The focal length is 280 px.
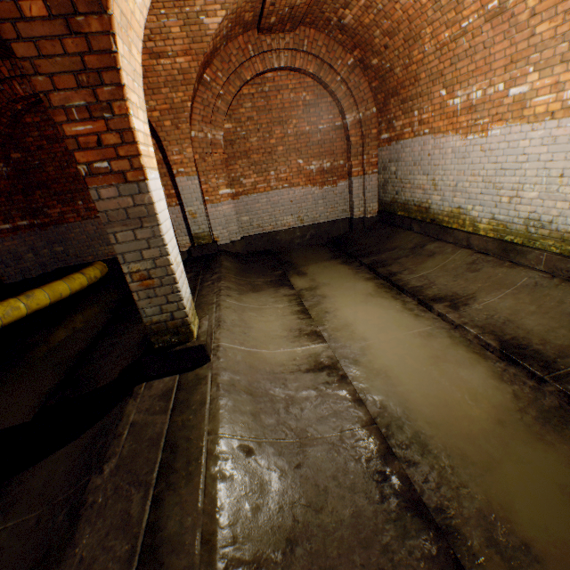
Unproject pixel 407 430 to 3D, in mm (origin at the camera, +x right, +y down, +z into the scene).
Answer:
(1059, 1259, 2465)

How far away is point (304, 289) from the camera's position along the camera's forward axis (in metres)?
5.45

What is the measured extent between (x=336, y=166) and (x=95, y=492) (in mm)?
7774

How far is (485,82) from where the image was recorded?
160 inches

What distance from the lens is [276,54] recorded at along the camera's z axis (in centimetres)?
621

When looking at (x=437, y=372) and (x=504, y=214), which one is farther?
(x=504, y=214)

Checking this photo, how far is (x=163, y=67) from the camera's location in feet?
16.9

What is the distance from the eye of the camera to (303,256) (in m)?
7.39

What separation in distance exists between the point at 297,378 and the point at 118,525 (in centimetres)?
178

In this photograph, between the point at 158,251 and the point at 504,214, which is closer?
the point at 158,251

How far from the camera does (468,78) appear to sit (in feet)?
14.1

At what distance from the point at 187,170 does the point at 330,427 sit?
6023 millimetres

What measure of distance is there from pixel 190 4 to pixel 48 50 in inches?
147

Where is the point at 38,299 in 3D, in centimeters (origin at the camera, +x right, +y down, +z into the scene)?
(-484, 29, 560)

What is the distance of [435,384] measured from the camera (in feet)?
9.48

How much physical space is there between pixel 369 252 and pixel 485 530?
17.3ft

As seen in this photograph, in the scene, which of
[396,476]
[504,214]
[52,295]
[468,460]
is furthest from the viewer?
[52,295]

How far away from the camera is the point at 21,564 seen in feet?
5.67

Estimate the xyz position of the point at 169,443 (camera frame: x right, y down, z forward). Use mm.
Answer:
(-856, 1173, 2115)

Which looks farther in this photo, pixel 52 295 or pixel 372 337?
pixel 52 295

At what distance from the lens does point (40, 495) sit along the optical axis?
2.18m

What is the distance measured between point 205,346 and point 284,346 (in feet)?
3.47

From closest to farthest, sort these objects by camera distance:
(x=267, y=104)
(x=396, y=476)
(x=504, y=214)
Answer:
(x=396, y=476)
(x=504, y=214)
(x=267, y=104)
